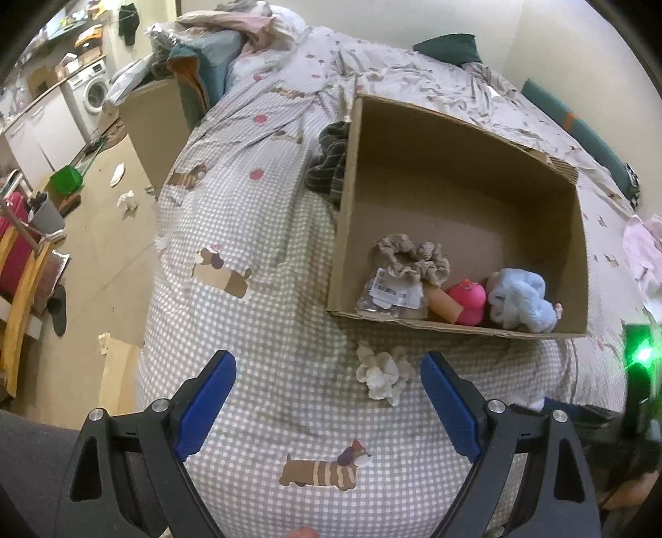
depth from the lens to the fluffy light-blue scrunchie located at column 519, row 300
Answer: 19.5 cm
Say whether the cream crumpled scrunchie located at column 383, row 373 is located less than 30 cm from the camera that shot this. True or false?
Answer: True
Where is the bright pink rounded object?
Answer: It is in the open box, between the tan cylinder and the light blue fluffy item.
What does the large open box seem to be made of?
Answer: Brown cardboard
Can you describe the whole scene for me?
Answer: A two-jawed gripper with blue pads is held over a bed with checked, dog-patterned bedding. An open box with a few small items sits on the bed, and a crumpled cream item lies in front of it. Behind, there is a cluttered floor and a white front-loading washing machine.
